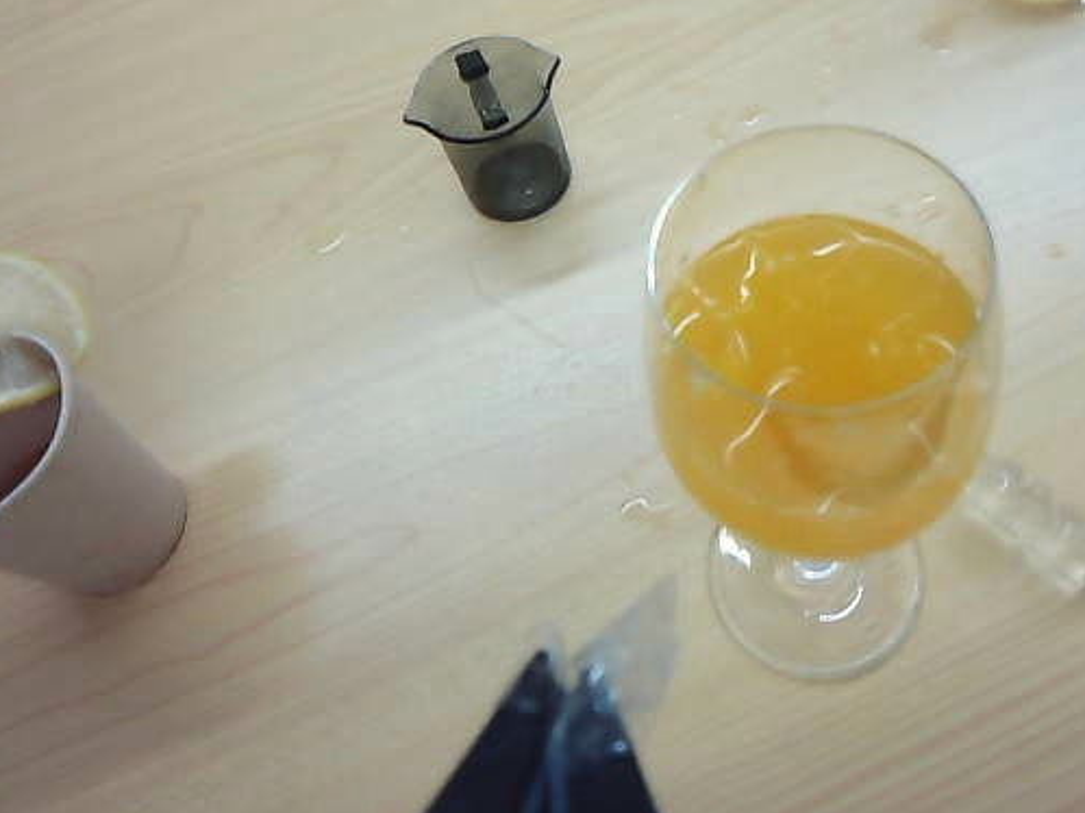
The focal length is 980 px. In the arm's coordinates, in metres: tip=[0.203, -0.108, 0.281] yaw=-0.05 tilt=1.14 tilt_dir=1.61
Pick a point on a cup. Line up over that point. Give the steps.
Cup: at (61, 503)
Going straight down, the gripper lands: below the image
Gap right in the image ≈ -0.219 m
Gap up in the image ≈ 0.106 m
Image right, in the arm's axes = (cos(yaw), sin(yaw)) = (cos(-0.05), sin(-0.05)) = (0.999, -0.050)
Image up, in the arm's axes = (-sin(yaw), cos(yaw)) = (0.050, 0.999)
Move = gap right * image right + gap up * image up = -0.219 * (0.999, -0.050) + 0.106 * (0.050, 0.999) = (-0.213, 0.117) m
Goal = tip + move = (0.203, -0.108) + (-0.213, 0.117) = (-0.010, 0.009) m
Length of the move = sqrt((-0.213)^2 + 0.117^2) = 0.243 m
Lined up to begin with (within 0.02 m)? 0.243 >= 0.02, so no
